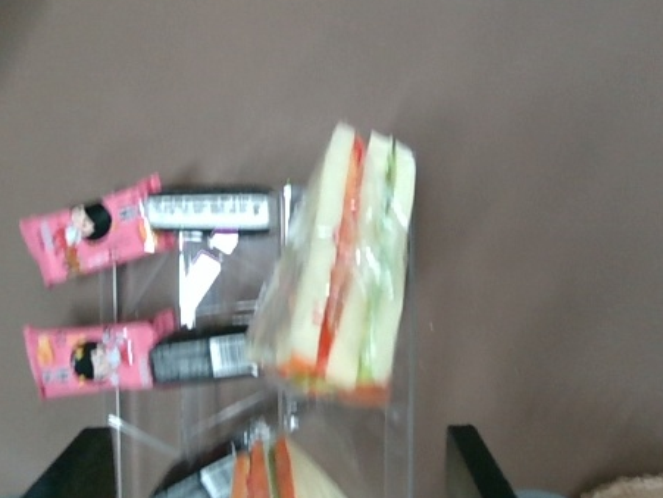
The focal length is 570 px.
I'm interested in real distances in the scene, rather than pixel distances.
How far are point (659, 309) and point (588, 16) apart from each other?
0.247 m

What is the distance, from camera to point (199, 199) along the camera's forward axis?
338 mm

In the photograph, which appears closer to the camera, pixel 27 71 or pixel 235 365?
pixel 235 365

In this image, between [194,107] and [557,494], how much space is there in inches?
17.73

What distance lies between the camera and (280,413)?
1.609ft

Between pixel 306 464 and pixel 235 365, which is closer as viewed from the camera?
pixel 306 464

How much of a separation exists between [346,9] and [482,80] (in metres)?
0.127

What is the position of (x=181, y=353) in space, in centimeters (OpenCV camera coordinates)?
(-9.1, 6.3, 34.4)

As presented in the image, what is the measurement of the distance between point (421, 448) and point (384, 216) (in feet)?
0.957

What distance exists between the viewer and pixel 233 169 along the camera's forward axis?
1.563 ft

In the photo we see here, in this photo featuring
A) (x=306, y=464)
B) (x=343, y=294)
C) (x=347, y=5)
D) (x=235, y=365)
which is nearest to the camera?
(x=343, y=294)

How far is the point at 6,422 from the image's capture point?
0.500 metres

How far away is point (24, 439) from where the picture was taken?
1.644 feet

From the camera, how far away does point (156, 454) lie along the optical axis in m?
0.497

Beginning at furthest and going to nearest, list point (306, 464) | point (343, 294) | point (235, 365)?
1. point (235, 365)
2. point (306, 464)
3. point (343, 294)

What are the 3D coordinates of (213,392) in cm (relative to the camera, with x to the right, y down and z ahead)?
(-10.2, 12.5, 49.1)

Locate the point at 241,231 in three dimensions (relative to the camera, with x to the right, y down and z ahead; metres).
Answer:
(-0.054, -0.011, 0.341)

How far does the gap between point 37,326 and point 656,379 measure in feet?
1.746

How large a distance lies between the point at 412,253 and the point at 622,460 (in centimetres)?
25.0

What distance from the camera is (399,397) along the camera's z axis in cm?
48.6

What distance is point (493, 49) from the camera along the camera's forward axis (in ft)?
1.514

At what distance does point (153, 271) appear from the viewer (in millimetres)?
483
